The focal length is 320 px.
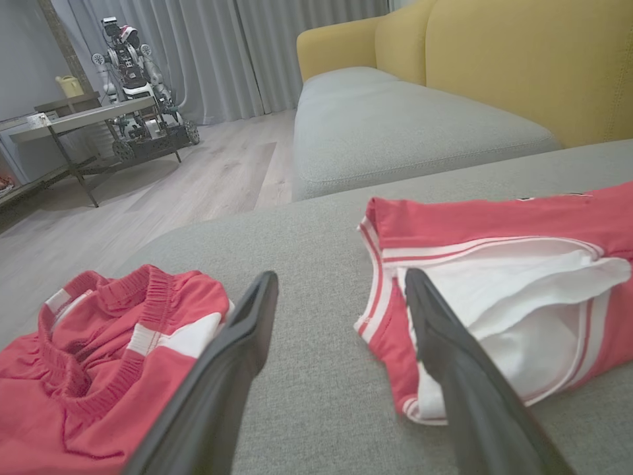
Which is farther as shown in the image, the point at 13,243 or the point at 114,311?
the point at 13,243

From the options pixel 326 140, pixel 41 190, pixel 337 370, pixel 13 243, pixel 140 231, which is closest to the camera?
pixel 337 370

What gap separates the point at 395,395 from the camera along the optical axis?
17.1 centimetres

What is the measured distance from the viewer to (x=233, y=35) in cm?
331.7

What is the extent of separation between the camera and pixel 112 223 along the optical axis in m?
1.61

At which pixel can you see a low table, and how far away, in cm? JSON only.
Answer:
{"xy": [89, 115], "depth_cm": 175.9}

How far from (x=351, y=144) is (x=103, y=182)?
2290 mm

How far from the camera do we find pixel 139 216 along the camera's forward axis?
163.7cm

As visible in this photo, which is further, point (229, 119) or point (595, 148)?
point (229, 119)

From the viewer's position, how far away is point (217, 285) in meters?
0.26

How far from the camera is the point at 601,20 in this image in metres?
0.51

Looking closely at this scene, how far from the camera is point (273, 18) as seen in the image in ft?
10.68

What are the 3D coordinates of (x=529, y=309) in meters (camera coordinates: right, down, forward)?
(0.111, 0.038, 0.158)

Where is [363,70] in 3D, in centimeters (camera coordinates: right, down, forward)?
(31.7, -110.6, 215.7)

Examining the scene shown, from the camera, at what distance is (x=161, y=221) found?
151.6 cm

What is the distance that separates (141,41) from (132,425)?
4122 mm

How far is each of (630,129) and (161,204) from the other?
5.899 ft

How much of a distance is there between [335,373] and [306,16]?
3.79 m
